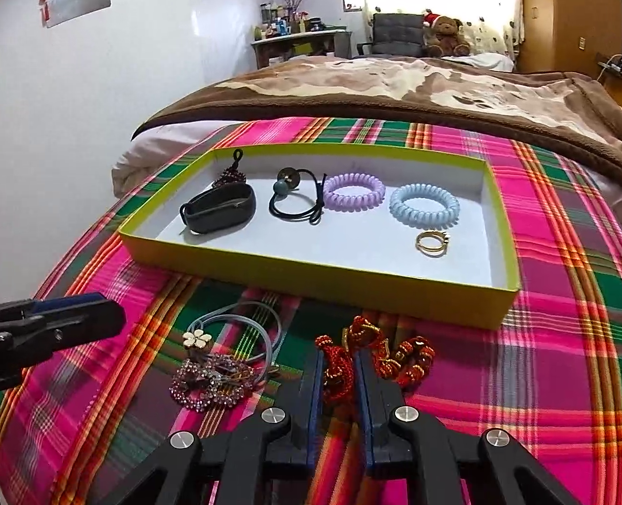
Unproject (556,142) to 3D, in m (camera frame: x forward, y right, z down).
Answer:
(0.368, 0.426, -0.214)

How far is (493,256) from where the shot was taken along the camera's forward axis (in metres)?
0.167

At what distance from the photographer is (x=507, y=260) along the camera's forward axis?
0.452ft

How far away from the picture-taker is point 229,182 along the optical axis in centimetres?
27.2

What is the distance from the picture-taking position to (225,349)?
0.156m

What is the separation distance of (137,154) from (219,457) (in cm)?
81.6

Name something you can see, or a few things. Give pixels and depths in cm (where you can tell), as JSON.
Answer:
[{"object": "red-and-gold beaded bracelet", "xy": [376, 352]}, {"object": "yellow-rimmed tray", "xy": [318, 275], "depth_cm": 15.2}]

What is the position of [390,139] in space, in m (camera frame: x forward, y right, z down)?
(0.337, 0.094, -0.141)

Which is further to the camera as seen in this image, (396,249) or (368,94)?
(368,94)

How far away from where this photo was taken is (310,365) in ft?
0.337

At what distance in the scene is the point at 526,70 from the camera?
4.862 feet

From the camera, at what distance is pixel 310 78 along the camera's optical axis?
934mm

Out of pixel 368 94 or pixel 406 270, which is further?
pixel 368 94

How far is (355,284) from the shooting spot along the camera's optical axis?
0.147 m

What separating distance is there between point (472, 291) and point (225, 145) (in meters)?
0.383

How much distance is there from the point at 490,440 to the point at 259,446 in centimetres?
5.9

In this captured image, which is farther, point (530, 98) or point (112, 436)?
point (530, 98)

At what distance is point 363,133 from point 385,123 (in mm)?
49
